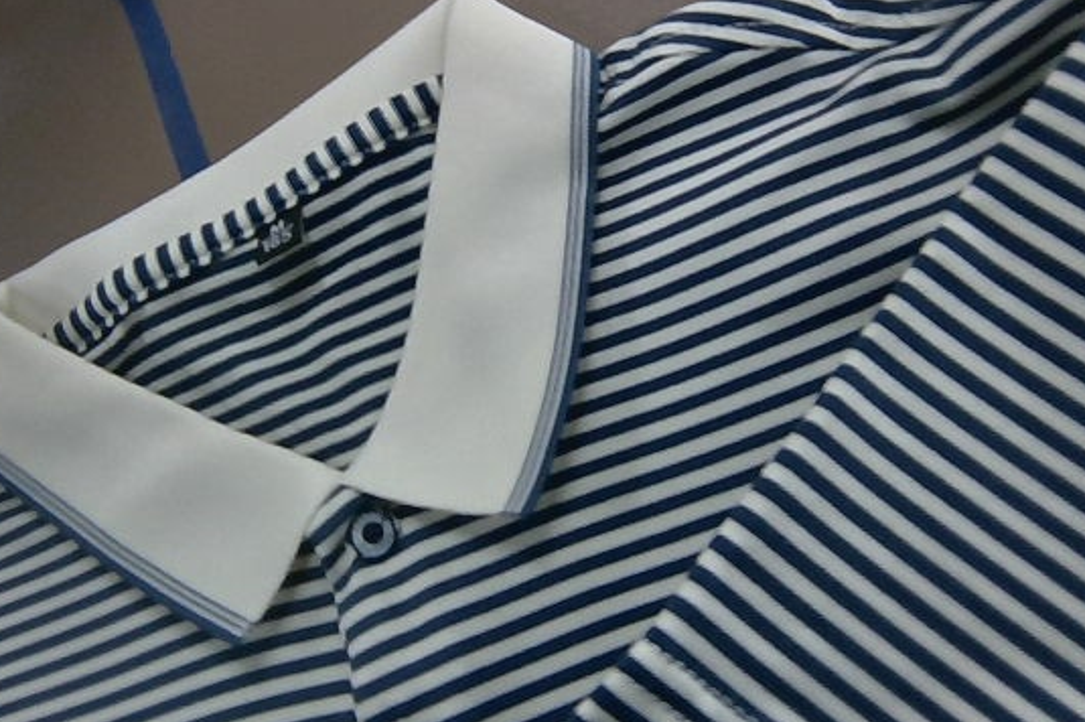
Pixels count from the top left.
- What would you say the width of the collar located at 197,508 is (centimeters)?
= 16.1
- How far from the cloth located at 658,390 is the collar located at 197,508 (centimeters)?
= 11.7
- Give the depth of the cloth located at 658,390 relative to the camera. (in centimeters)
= 21.0
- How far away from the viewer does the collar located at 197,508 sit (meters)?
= 0.233
